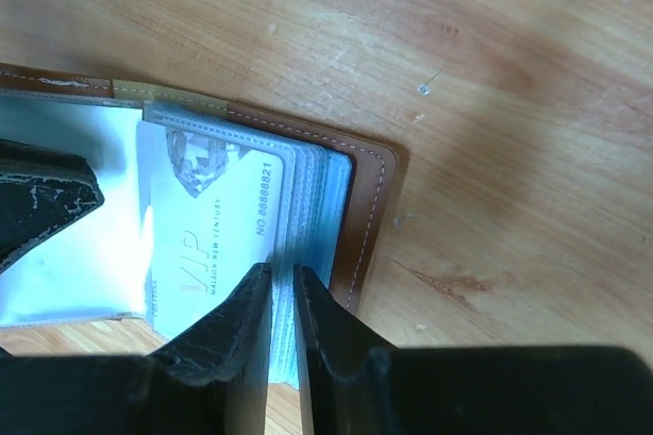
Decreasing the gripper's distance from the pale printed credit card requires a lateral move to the left.
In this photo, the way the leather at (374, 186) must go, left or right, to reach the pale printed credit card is left.
